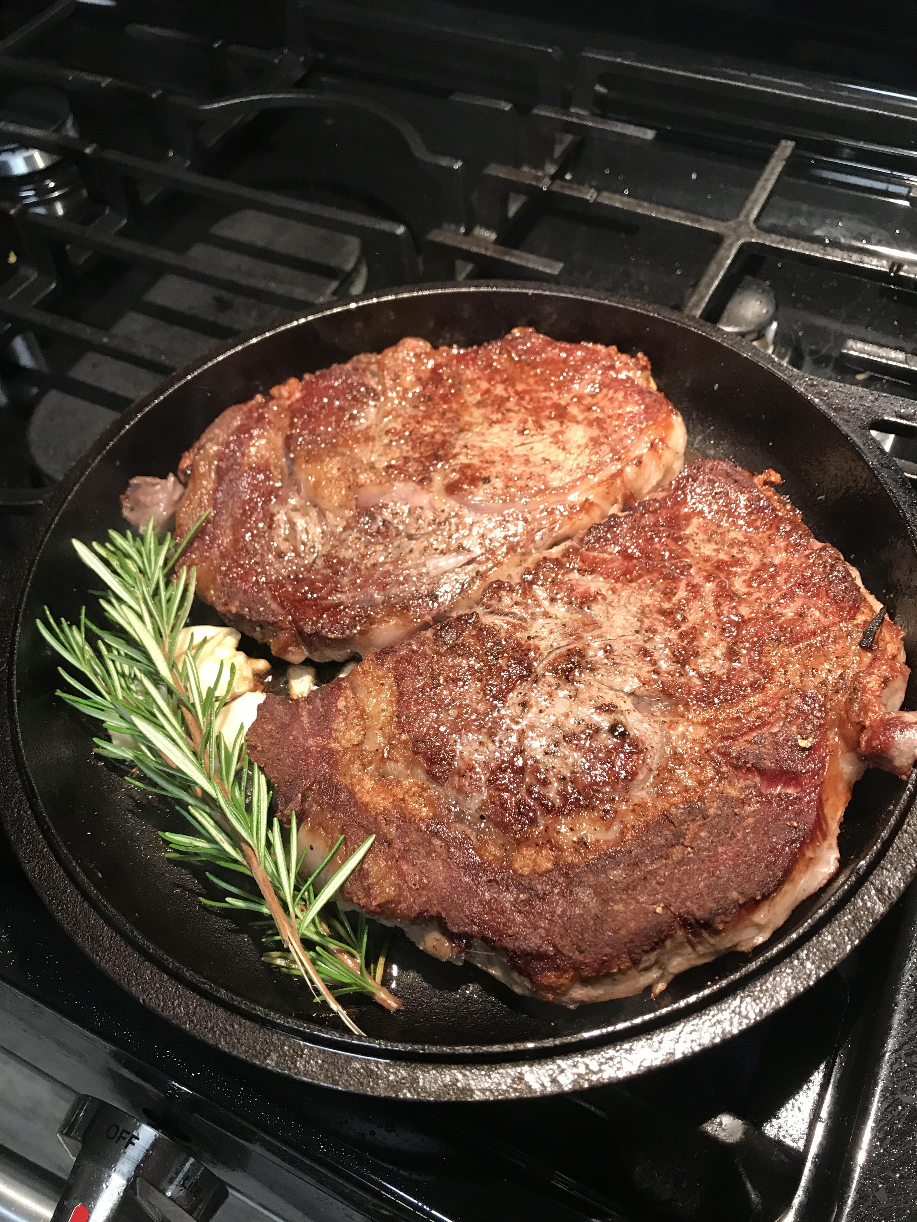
Q1. Is it the rosemary sprig near <203, 759> or the marbled steak near <408, 480> that's closer to the camera?
A1. the rosemary sprig

Q2. How long is the marbled steak near <408, 480>, as best you can tell?
A2. 6.4 inches

